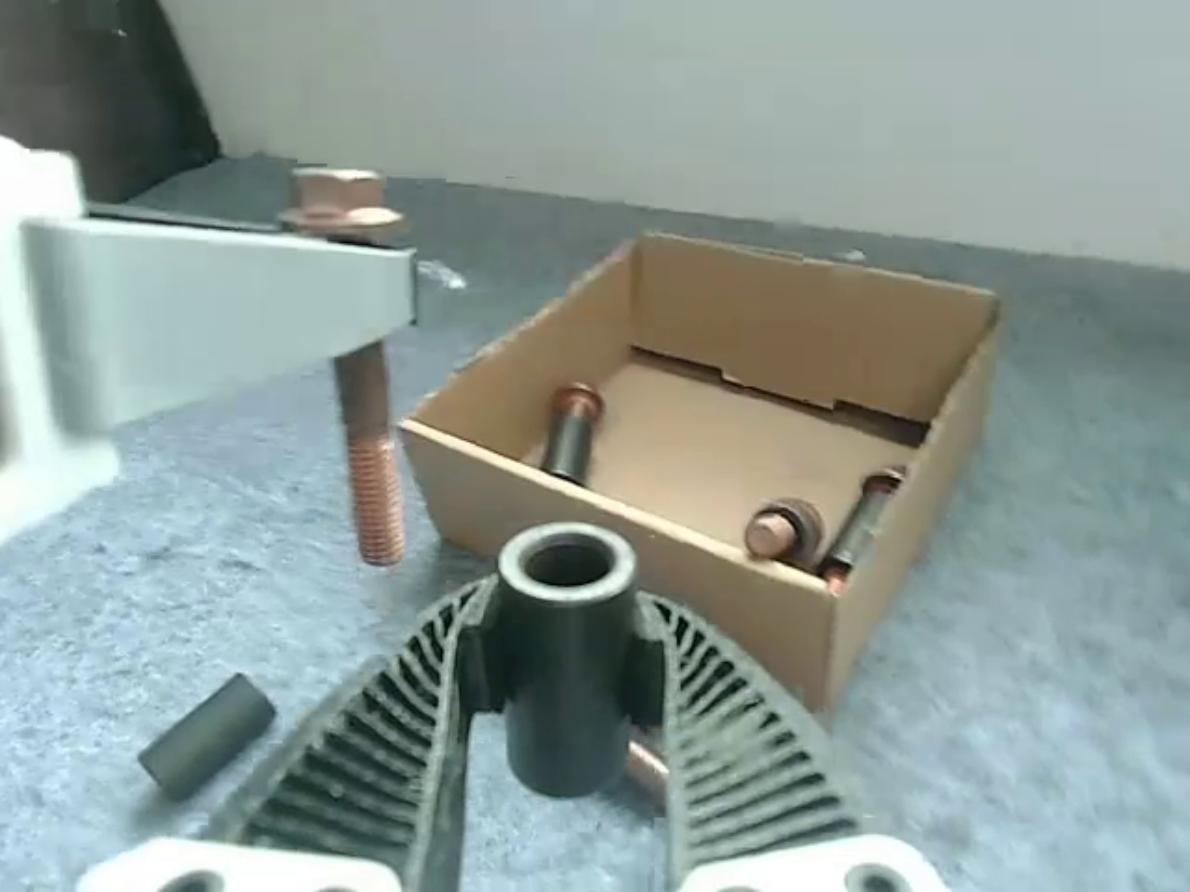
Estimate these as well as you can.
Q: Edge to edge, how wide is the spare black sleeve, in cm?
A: 1.8 cm
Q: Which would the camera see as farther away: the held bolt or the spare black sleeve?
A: the spare black sleeve
